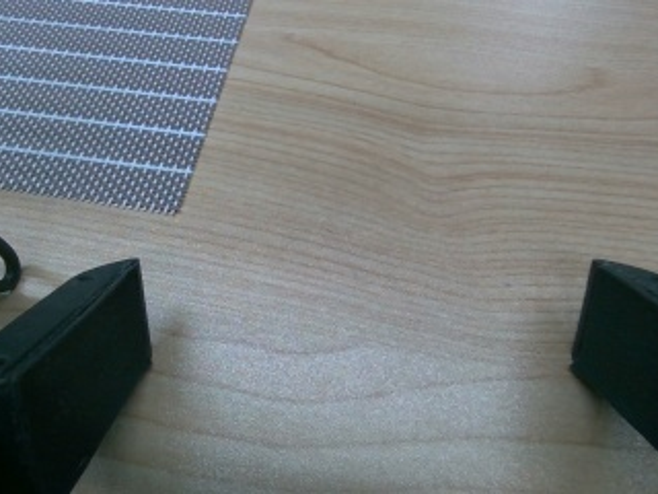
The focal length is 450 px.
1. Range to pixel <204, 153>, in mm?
121 millimeters
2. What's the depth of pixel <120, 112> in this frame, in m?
0.127 meters
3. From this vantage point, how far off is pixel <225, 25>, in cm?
14.4 centimeters
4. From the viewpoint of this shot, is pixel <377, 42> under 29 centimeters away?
yes
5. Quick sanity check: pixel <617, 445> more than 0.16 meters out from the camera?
no
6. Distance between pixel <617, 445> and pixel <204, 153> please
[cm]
11.7 centimeters
